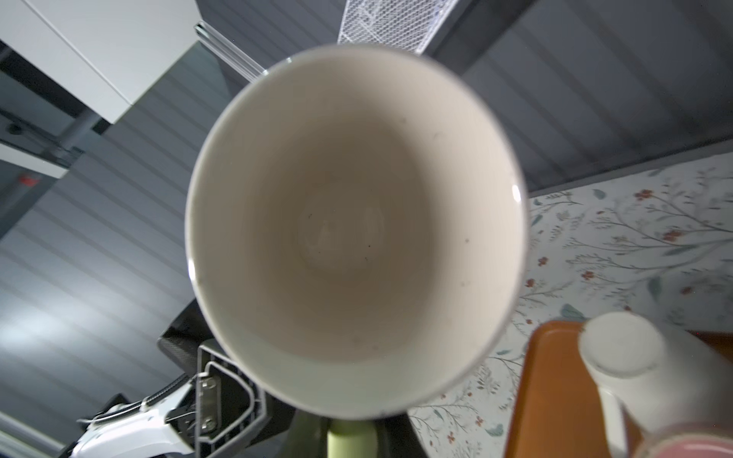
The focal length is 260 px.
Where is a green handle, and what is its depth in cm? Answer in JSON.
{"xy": [352, 436], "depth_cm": 6.1}
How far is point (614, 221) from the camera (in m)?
0.363
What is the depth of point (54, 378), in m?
0.616
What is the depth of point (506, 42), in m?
0.372
